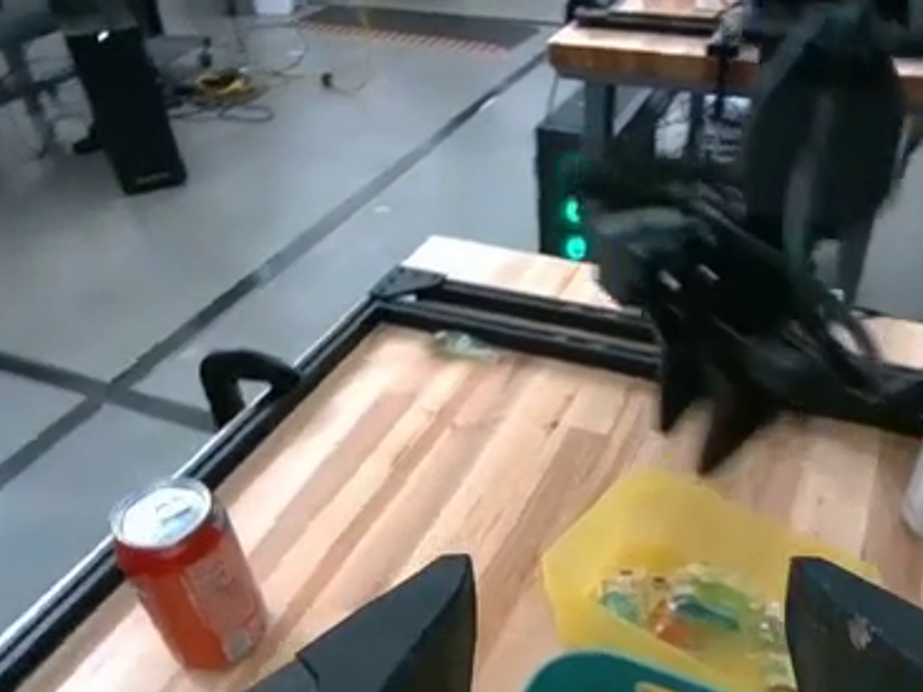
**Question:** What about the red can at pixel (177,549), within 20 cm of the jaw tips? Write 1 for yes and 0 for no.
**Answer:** 0

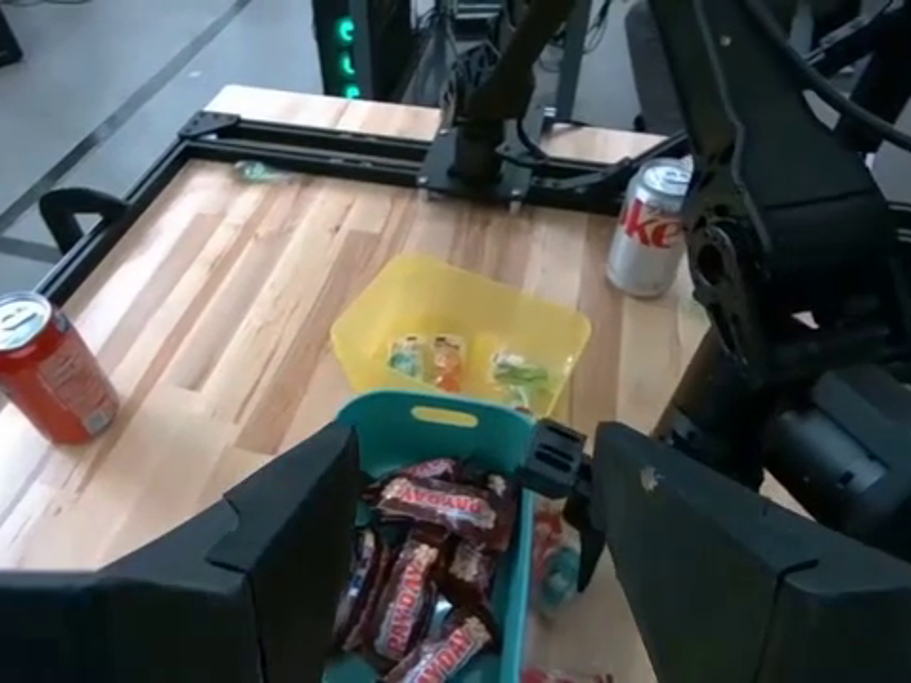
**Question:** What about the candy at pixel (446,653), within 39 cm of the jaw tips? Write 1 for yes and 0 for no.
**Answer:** 1

